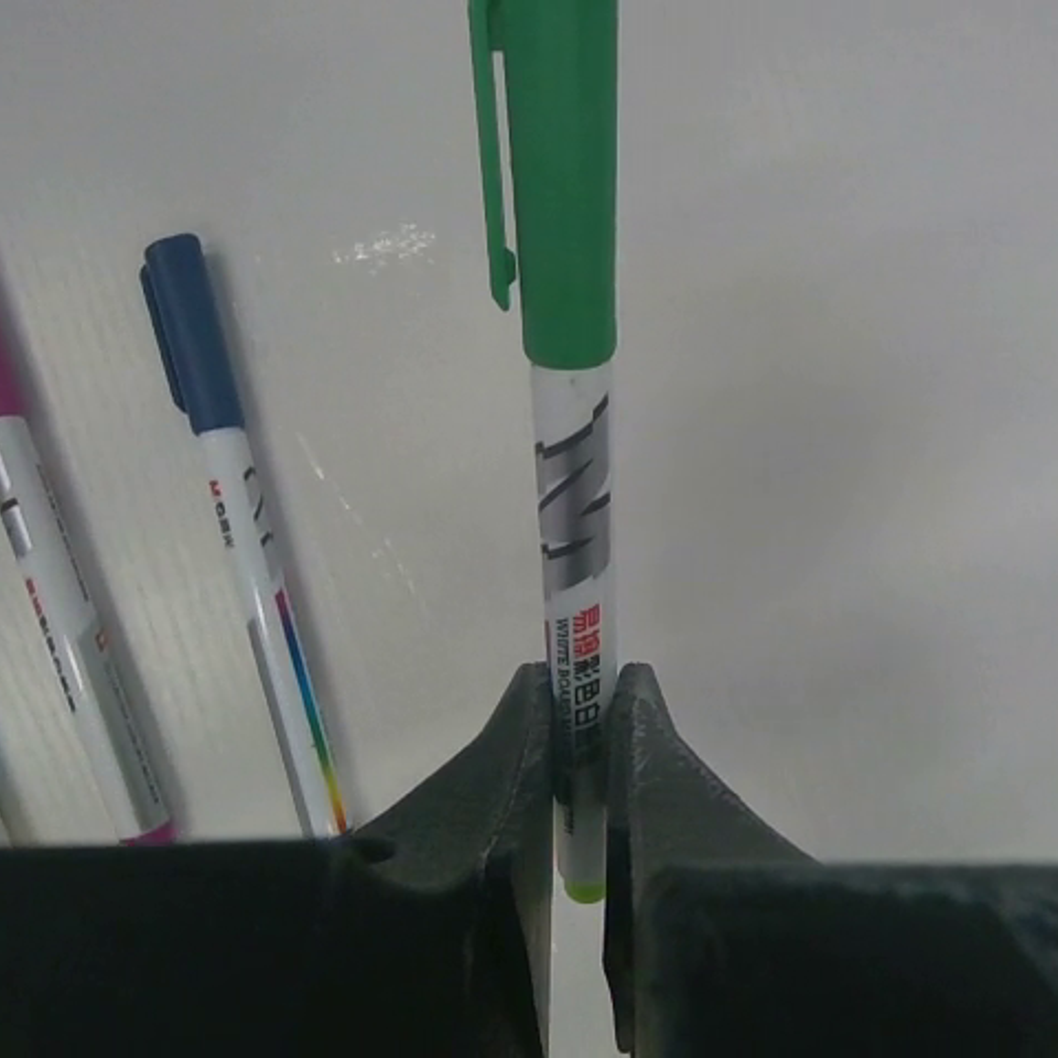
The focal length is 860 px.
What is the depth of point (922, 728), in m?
0.229
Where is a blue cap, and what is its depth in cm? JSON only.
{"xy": [175, 276], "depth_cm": 17.9}
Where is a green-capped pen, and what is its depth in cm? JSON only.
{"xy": [556, 45], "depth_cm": 8.0}
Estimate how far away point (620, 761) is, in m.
0.106
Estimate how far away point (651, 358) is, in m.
0.211
